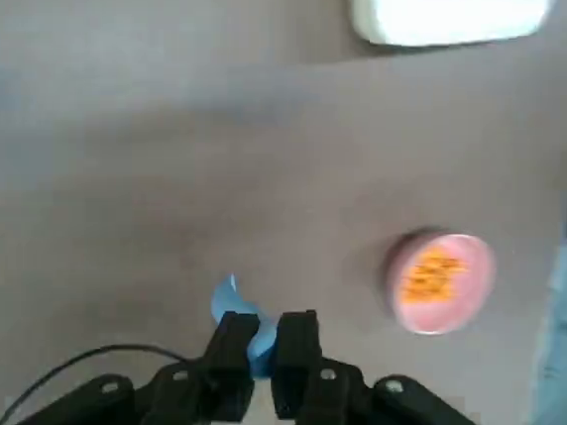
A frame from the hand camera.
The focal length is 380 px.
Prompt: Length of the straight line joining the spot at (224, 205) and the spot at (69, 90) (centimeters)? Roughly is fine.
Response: 17

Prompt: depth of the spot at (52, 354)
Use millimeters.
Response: 377

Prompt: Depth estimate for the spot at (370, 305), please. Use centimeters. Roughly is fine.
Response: 50

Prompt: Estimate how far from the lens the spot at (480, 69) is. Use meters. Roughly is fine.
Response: 0.45

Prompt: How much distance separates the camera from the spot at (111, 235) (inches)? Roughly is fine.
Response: 14

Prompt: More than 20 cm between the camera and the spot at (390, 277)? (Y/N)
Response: Y

